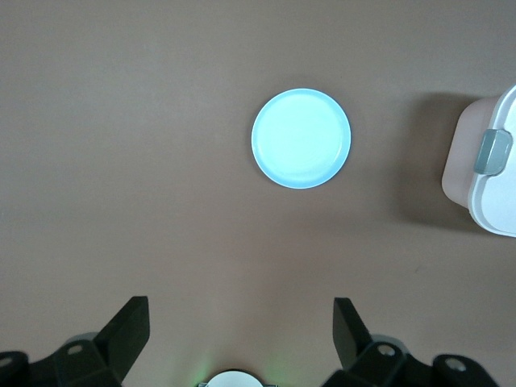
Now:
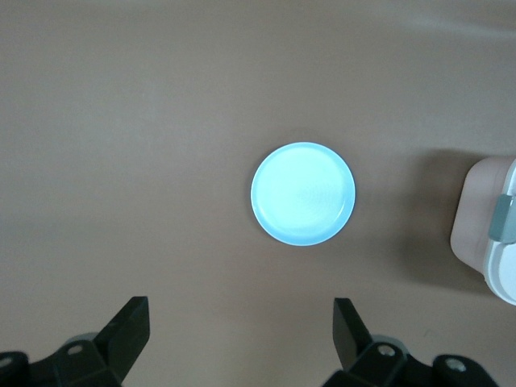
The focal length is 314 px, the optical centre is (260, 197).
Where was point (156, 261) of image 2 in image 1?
[165, 207]
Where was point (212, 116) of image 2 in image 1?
[212, 65]
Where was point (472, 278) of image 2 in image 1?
[462, 217]
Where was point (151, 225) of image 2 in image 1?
[159, 173]
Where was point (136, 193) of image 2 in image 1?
[143, 142]
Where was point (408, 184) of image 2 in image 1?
[402, 128]
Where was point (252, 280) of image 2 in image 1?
[255, 223]
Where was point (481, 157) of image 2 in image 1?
[474, 99]
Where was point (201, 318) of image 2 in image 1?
[209, 258]
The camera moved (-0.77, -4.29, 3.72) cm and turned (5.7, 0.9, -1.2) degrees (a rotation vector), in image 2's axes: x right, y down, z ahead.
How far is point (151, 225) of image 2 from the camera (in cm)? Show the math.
Same point in image 1: (159, 173)
Lens distortion: small
With the camera's turn undone = (159, 173) rotated by (-5.7, -0.9, 1.2) degrees = (154, 202)
Shift in y = 202 − 225 = -23 px
Pixels from centre = 202 − 197 = 5 px
Depth = (focal length × move down − pixels from centre × move ahead) ÷ shift = (314 × (-4.29) − 5 × 3.72) ÷ (-23) = (-1347.06 − 18.6) ÷ (-23) = -1365.66 ÷ (-23) = 59.4 cm
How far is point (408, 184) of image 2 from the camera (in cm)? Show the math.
Same point in image 1: (402, 128)
Lens distortion: small
With the camera's turn undone = (402, 128) rotated by (-5.7, -0.9, 1.2) degrees = (395, 163)
Shift in y = 163 − 184 = -21 px
Pixels from centre = 163 − 197 = -34 px
Depth = (focal length × move down − pixels from centre × move ahead) ÷ shift = (314 × (-4.29) − (-34) × 3.72) ÷ (-21) = (-1347.06 − (-126.48)) ÷ (-21) = -1220.58 ÷ (-21) = 58.1 cm
